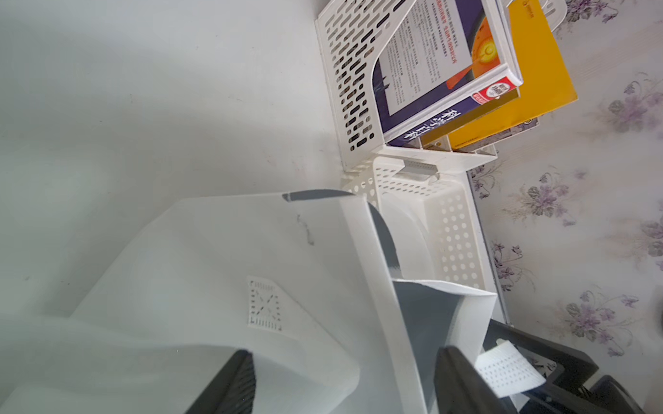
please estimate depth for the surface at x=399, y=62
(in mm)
429
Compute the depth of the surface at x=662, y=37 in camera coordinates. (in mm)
523
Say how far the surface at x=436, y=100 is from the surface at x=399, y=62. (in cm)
8.7
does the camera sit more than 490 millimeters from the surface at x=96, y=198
No
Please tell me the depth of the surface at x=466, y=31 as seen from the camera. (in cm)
35.0
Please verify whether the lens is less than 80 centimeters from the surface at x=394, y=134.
Yes
